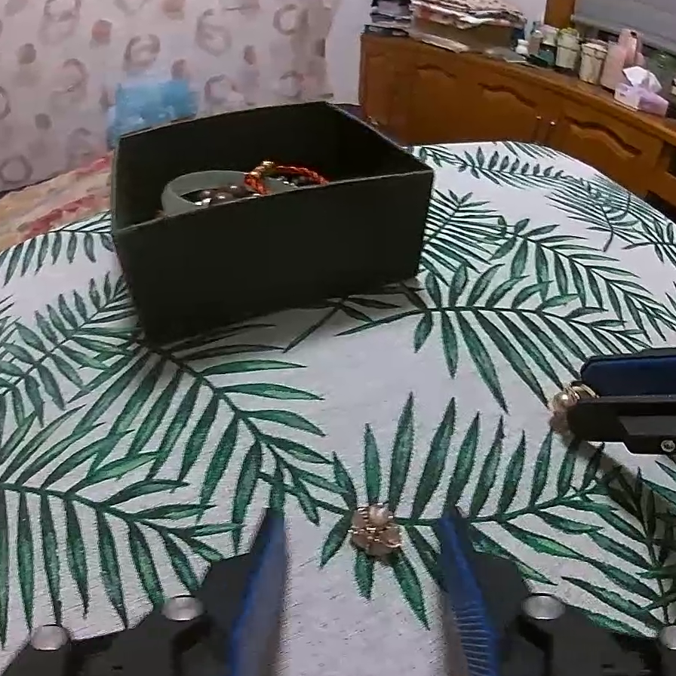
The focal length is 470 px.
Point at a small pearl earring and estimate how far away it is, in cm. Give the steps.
Location: (374, 533)
Edge pixels: (358, 508), (389, 555)
Span in the image = √((389 − 358)² + (555 − 508)²) = 56 px
True span ≈ 1.7 cm
Distance = focal length × true span ÷ span in the image = 470 × 1.7 ÷ 56 = 14.3 cm
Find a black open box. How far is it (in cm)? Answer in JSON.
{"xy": [275, 231], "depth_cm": 16.2}
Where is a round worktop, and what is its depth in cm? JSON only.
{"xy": [229, 434], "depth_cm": 15.4}
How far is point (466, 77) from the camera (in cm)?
132.7
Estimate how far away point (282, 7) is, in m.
1.394
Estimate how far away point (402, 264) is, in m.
0.203
